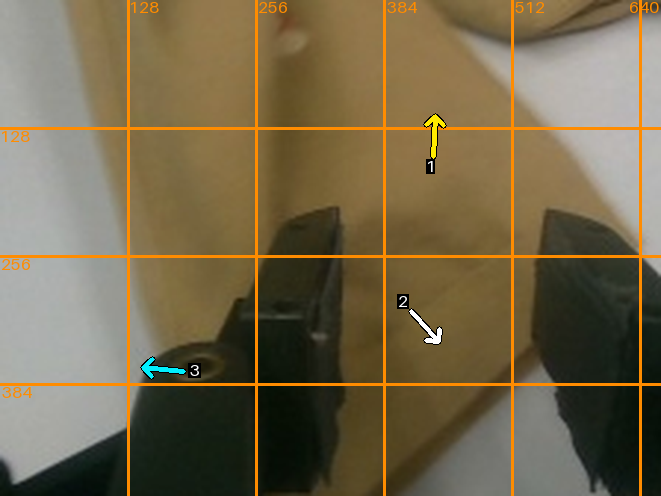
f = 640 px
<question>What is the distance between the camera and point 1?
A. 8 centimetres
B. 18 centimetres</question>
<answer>B</answer>
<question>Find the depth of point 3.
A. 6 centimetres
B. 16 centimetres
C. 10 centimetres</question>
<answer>B</answer>
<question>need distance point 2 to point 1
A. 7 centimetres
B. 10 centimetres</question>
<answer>A</answer>
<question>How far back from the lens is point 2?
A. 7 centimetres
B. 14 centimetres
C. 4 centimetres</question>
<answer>B</answer>
